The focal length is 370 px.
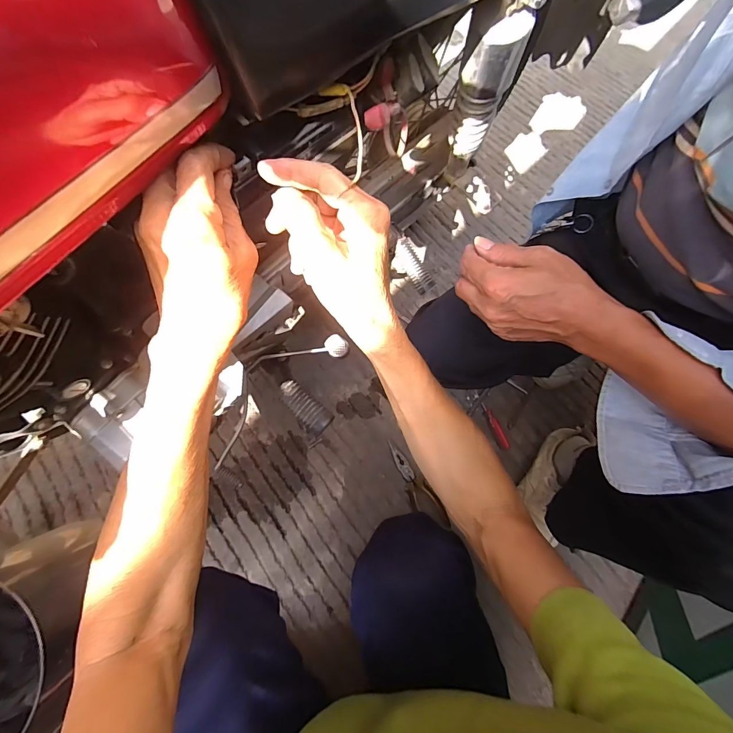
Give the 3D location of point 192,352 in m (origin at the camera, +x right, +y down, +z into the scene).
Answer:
(-0.116, -0.010, 0.244)

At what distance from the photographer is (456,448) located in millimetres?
305

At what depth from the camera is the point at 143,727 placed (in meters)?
0.205

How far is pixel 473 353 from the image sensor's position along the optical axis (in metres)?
0.543

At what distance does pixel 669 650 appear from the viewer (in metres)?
0.526

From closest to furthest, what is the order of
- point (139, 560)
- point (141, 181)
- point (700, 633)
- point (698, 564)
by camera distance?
point (141, 181) < point (139, 560) < point (698, 564) < point (700, 633)

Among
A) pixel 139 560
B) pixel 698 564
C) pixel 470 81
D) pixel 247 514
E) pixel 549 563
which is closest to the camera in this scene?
pixel 139 560

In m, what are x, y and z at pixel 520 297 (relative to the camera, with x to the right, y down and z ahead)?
(0.131, -0.059, 0.309)

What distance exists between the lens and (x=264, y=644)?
1.182ft

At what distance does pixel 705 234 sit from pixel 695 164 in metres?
0.073

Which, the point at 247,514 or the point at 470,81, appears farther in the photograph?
the point at 247,514

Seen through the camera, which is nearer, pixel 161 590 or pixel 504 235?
pixel 161 590

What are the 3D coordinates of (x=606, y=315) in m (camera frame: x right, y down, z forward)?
(0.193, -0.042, 0.293)

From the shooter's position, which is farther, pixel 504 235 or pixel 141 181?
pixel 504 235

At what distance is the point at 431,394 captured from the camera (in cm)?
28.6

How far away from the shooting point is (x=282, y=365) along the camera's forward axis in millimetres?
637

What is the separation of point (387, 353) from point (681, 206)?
0.362 meters

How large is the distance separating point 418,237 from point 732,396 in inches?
29.87

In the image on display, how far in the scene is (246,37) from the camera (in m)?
0.183

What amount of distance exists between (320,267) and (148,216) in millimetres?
101

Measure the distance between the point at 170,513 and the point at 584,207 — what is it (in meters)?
0.668

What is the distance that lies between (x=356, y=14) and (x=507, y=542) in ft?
1.228

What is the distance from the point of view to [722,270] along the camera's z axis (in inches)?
14.73
